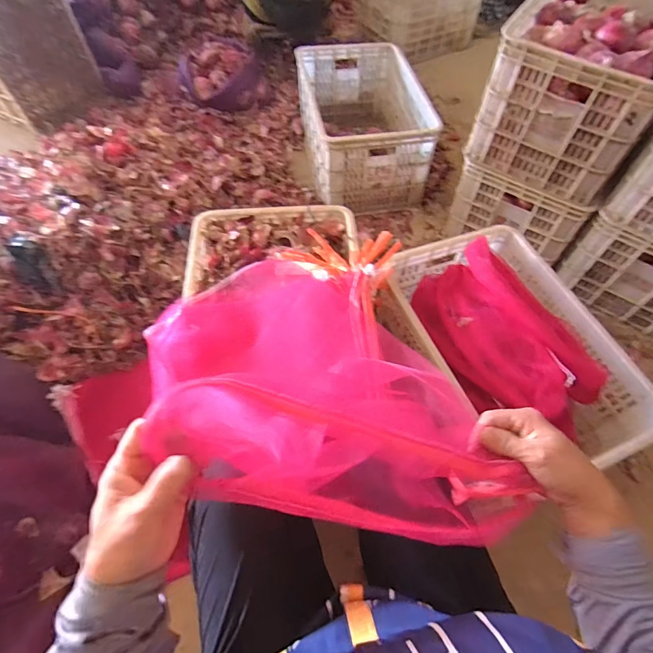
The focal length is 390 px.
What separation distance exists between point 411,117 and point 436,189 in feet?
0.88

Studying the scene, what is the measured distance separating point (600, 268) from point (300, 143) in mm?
1119

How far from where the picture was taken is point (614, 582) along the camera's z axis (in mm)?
342

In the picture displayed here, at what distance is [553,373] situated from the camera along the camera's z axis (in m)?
0.67

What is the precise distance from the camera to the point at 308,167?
1.52 m

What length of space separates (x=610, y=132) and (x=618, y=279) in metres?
0.39

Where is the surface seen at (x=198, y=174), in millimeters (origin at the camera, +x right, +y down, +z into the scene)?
(-366, -441, 1155)

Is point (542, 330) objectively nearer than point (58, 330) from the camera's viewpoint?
Yes

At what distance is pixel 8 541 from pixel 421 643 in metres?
0.77

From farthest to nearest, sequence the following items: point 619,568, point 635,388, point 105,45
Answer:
point 105,45 → point 635,388 → point 619,568

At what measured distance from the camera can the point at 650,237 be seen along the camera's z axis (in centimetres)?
86.3

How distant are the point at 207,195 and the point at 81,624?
3.392ft

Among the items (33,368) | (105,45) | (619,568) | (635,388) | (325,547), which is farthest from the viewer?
(105,45)

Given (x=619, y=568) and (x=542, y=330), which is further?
(x=542, y=330)

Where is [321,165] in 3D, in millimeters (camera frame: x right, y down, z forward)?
(-13, -501, 1212)

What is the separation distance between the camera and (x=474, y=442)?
388 millimetres

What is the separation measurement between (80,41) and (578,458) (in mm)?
2007

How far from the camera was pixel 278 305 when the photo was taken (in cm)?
74.2

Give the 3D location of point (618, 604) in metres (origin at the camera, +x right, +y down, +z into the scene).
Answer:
(0.267, 0.254, 0.341)

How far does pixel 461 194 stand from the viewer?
1103 mm

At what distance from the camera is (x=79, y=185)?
101.0 cm

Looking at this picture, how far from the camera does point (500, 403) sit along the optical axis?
70.1 cm
